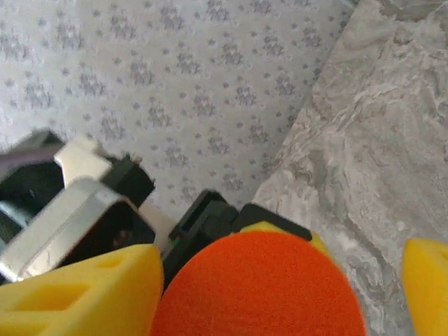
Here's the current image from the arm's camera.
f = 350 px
Operator: Need the left-right offset of the orange cap at pixel x=259, y=286 wrt the fingertips. Give it in centimeters.
Robot: left: 0.5 cm
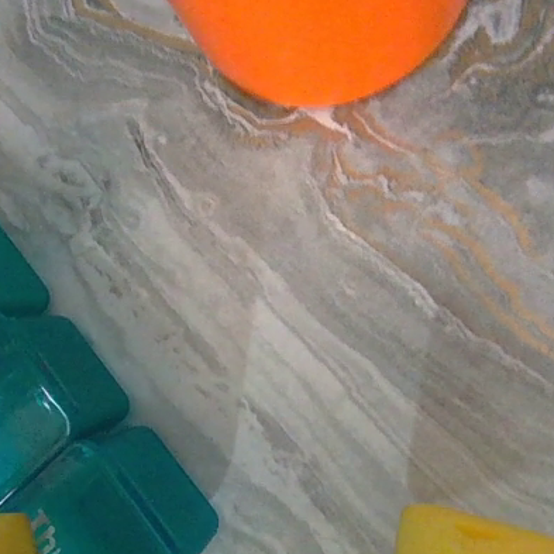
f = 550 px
Operator: Need the left-right offset of the orange bottle at pixel x=296, y=45 wrt the fingertips. Give it in centimeters.
Robot: right: 1.2 cm
